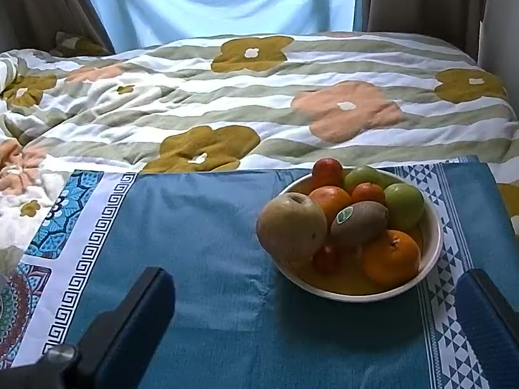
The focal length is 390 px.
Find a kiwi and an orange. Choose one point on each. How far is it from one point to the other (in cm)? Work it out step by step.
Kiwi: pixel (360, 223), depth ≈ 38.6 cm
Orange: pixel (391, 258), depth ≈ 37.2 cm
Gap across the image ≈ 4.5 cm
Depth gap = 38.6 - 37.2 = 1.4 cm
Total distance = sqrt(gap across the image^2 + depth gap^2) = sqrt(4.5^2 + 1.4^2) = 4.7 cm
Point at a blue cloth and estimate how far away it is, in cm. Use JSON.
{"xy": [260, 370], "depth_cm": 33.2}
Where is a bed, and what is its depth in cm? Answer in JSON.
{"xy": [248, 92], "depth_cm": 111.4}
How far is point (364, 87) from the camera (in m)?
1.107
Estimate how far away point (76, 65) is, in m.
1.290
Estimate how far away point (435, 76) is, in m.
1.160
